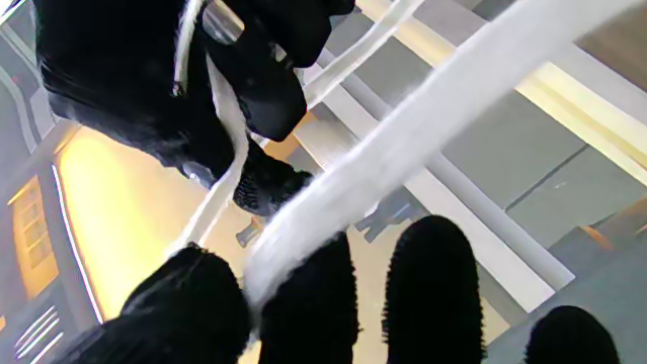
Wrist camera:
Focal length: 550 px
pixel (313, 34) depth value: 21 centimetres
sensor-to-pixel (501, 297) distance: 44 centimetres
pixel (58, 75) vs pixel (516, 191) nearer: pixel (58, 75)
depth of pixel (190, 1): 19 centimetres
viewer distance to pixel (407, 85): 56 centimetres
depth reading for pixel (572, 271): 42 centimetres
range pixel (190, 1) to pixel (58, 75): 5 centimetres
